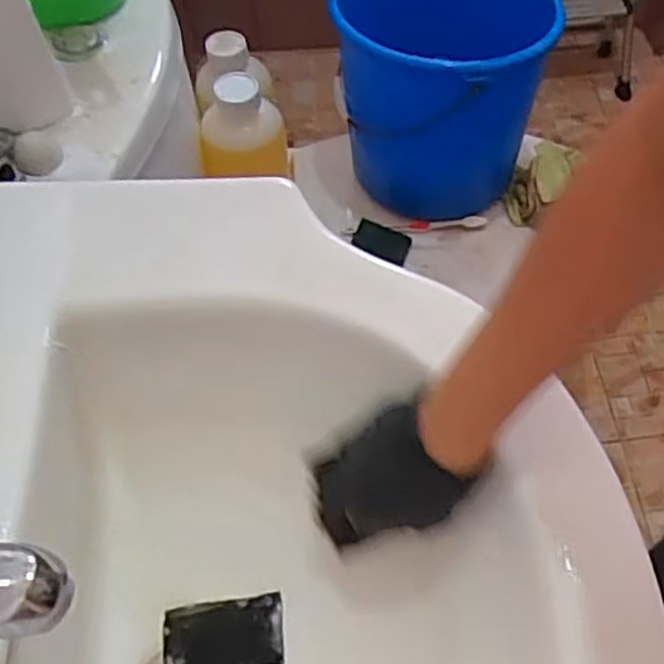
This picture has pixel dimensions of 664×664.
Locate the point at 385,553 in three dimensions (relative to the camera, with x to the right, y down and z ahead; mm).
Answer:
(39, 148, 554)

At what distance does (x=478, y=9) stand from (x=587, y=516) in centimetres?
60.1

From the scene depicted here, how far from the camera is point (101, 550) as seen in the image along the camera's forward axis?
58.3cm

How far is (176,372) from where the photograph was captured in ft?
1.865

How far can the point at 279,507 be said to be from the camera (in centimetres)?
59.0

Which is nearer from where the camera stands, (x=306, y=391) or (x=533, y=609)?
(x=533, y=609)

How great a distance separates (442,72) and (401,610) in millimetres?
484

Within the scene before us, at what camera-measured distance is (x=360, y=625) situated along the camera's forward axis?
21.35 inches

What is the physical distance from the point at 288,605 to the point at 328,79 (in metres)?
1.316

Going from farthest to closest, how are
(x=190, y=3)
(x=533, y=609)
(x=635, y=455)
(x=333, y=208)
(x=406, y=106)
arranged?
(x=190, y=3) → (x=635, y=455) → (x=333, y=208) → (x=406, y=106) → (x=533, y=609)

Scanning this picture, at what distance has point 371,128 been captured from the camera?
0.856 meters

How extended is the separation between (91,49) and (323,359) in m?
0.402

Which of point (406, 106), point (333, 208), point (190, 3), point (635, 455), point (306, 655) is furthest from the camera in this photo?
point (190, 3)

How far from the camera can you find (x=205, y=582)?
59.0 centimetres

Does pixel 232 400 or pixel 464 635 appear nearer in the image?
pixel 464 635

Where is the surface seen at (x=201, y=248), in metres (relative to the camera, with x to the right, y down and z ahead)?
(-0.097, -0.065, 0.605)

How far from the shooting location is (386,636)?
53.0 cm

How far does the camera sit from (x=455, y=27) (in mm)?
840

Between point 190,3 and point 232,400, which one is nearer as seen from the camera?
point 232,400

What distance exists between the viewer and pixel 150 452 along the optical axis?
22.86 inches

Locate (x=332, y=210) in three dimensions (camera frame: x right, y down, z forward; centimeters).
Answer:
(0.1, -15.2, 96.6)

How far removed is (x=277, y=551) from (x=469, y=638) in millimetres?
153

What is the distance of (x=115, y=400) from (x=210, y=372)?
0.065 meters
